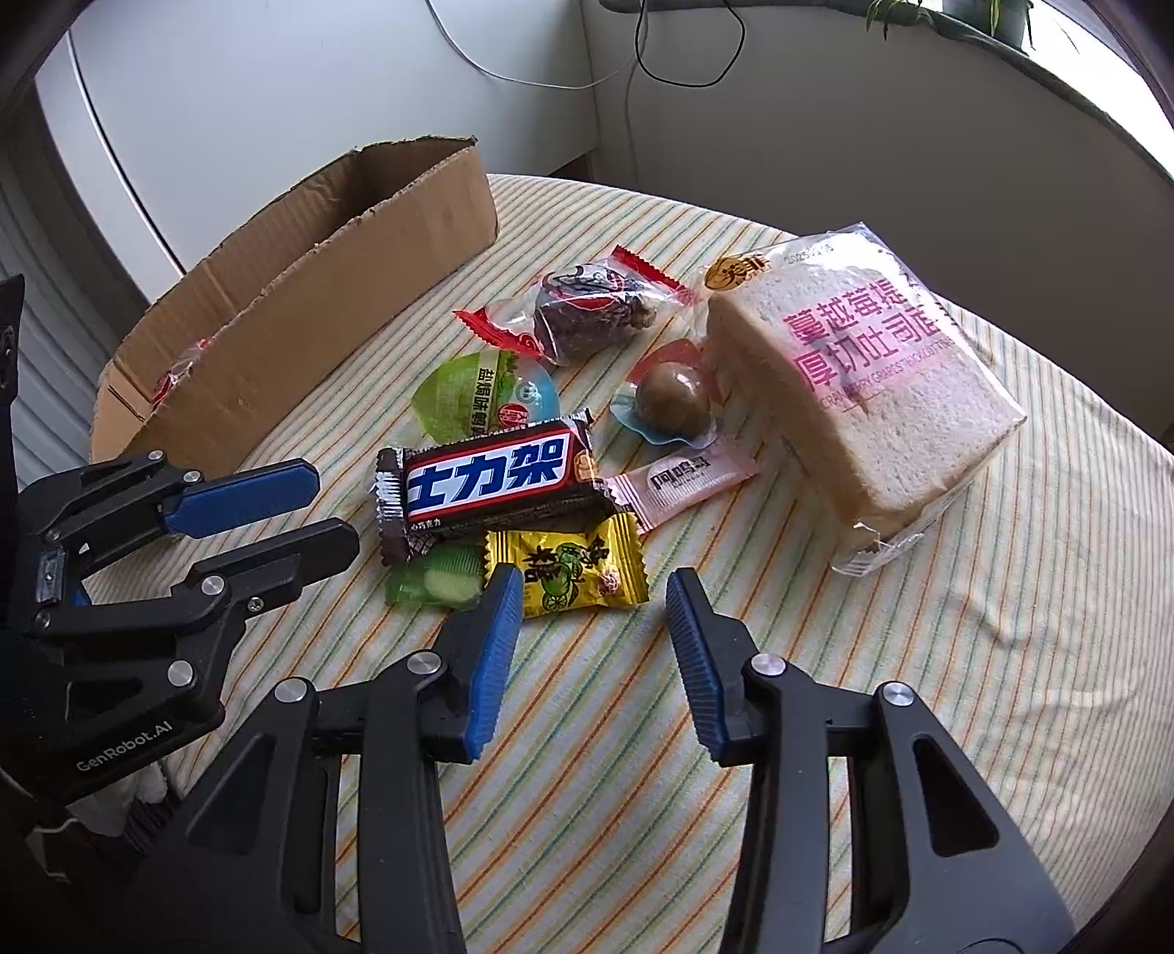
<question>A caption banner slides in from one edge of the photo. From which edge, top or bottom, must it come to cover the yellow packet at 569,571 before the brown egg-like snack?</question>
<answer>bottom</answer>
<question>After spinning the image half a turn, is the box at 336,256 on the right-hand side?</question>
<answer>yes</answer>
